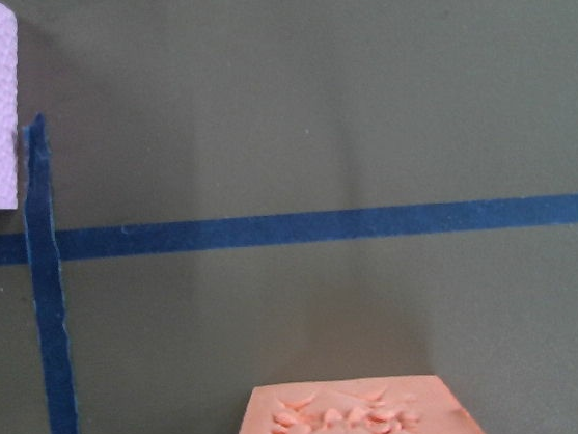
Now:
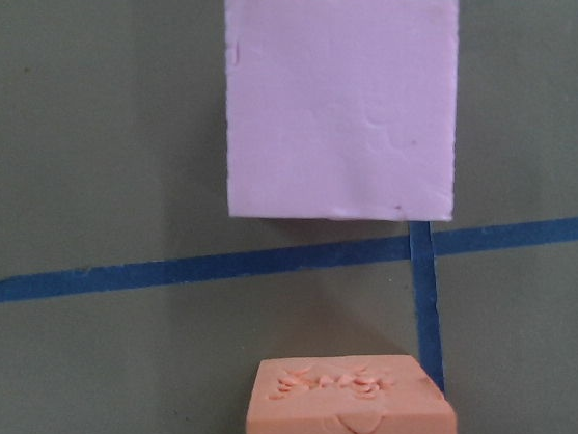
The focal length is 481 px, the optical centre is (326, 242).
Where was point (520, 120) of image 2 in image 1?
[169, 91]
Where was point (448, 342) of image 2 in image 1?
[81, 370]
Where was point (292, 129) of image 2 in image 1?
out of view
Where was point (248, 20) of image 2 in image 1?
out of view
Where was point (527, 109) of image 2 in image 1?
[178, 76]
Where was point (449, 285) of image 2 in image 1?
[80, 298]
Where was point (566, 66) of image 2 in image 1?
[228, 23]
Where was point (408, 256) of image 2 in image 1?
[24, 260]
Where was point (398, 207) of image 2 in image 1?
out of view
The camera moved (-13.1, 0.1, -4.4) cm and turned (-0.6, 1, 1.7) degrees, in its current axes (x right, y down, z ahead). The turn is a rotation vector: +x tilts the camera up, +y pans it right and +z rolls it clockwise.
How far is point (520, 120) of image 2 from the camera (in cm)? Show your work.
Same point in image 1: (169, 91)
Lens distortion: small
Corrected for the turn = (169, 91) rotated by (0.6, -1, -1.7) degrees = (155, 89)
Disparity in x = 155 - 520 = -365 px
Pixels from centre = 155 - 326 = -171 px
Depth = (focal length · move right - pixels from centre · move ahead) / disparity = (481 · (-13.1) - (-171) · (-4.4)) / (-365) = (-6301.1 - 752.4) / (-365) = -7053.5 / (-365) = 19.3 cm
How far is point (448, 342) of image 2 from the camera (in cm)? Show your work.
Same point in image 1: (81, 370)
Lens distortion: small
Corrected for the turn = (81, 370) rotated by (0.6, -1, -1.7) degrees = (75, 373)
Disparity in x = 75 - 448 = -373 px
Pixels from centre = 75 - 326 = -251 px
Depth = (focal length · move right - pixels from centre · move ahead) / disparity = (481 · (-13.1) - (-251) · (-4.4)) / (-373) = (-6301.1 - 1104.4) / (-373) = -7405.5 / (-373) = 19.9 cm
